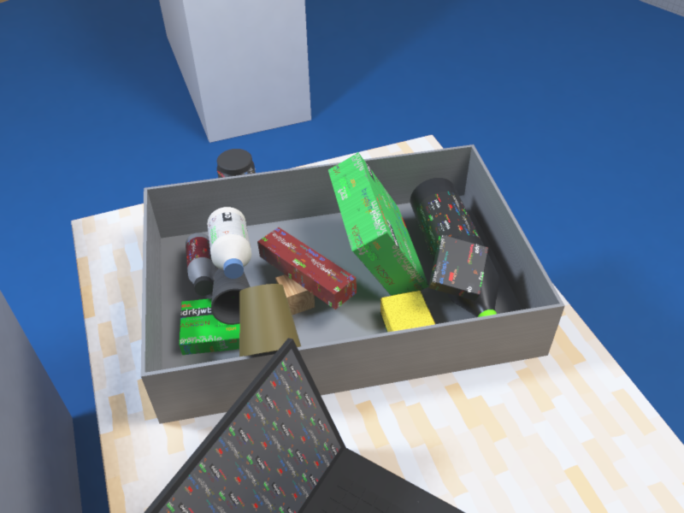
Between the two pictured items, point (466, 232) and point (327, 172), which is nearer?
point (466, 232)

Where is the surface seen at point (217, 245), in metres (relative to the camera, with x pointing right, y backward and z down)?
(-0.192, -1.036, -0.017)

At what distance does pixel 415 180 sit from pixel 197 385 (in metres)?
0.578

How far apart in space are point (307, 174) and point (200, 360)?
15.09 inches

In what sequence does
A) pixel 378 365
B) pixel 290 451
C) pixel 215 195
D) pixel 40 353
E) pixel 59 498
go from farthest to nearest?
pixel 40 353 > pixel 59 498 > pixel 215 195 > pixel 378 365 > pixel 290 451

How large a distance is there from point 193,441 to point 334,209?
52.0 cm

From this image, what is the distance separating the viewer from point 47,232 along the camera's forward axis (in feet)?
7.159

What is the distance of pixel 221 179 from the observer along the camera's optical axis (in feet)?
3.872

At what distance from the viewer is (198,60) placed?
2.280m

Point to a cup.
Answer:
[265, 320]

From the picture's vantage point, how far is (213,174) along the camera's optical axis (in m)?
2.384

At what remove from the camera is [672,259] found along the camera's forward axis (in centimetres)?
206.0

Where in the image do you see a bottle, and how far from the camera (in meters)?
(200,263), 1.101 meters

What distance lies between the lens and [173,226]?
4.040ft

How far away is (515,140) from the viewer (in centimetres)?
250.4

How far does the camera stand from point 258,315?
0.914 metres

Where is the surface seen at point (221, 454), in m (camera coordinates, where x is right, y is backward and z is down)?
(-0.133, -0.741, 0.219)

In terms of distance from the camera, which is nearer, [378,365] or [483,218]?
[378,365]

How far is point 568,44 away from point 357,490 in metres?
2.668
